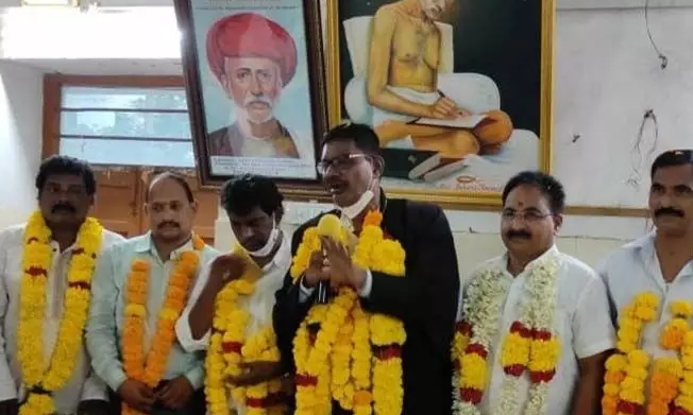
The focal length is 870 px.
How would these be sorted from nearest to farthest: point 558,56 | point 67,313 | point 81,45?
point 67,313 < point 558,56 < point 81,45

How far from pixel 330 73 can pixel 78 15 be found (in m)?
1.50

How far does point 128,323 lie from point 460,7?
199 centimetres

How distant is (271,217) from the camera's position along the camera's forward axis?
10.3 ft

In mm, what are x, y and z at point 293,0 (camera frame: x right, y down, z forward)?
(-254, -1002, 4224)

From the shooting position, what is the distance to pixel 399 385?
2727mm

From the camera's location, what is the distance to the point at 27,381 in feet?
11.0

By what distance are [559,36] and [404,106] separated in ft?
2.55

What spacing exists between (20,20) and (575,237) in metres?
3.21

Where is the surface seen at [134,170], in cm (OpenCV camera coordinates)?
(-121, -21, 502)

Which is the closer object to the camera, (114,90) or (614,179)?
(614,179)

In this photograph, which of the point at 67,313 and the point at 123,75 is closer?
the point at 67,313

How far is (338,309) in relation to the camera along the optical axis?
110 inches

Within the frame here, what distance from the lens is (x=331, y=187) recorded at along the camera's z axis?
2.85 meters

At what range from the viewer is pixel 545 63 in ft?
12.5

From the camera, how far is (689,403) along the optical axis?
2585 millimetres

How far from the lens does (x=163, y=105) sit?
5.01m

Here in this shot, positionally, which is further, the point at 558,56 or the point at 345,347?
the point at 558,56

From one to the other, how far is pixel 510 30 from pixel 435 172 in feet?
2.42

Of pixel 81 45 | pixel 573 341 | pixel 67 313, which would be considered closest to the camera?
pixel 573 341

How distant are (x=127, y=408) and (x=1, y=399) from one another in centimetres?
49

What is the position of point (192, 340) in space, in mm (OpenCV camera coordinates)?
(-558, 483, 3190)

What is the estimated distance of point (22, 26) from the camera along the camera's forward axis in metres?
4.89
